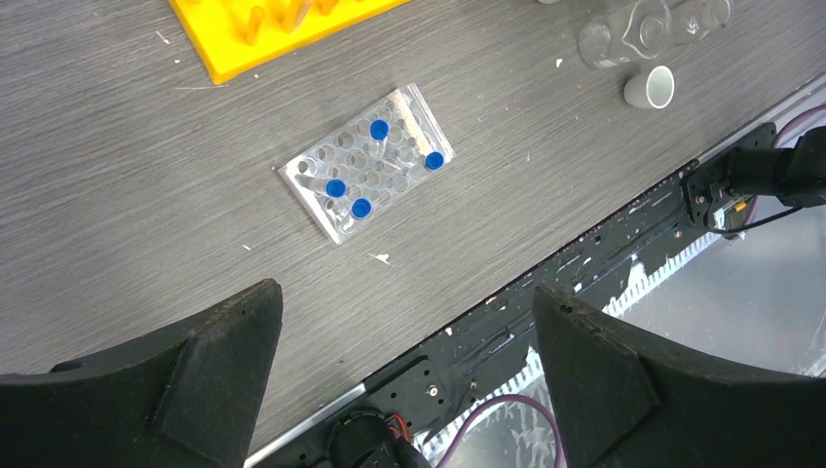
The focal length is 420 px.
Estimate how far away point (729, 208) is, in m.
0.594
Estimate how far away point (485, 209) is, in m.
0.438
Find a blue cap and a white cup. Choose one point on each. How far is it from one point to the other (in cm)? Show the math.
Blue cap: pixel (380, 129), depth ≈ 29.9 cm
White cup: pixel (649, 88), depth ≈ 45.7 cm
Difference in the image plane ≈ 29.5 cm
Depth difference = 45.7 - 29.9 = 15.8 cm
Total distance = sqrt(difference in the image plane^2 + depth difference^2) = sqrt(29.5^2 + 15.8^2) = 33.5 cm
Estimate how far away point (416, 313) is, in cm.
42.4
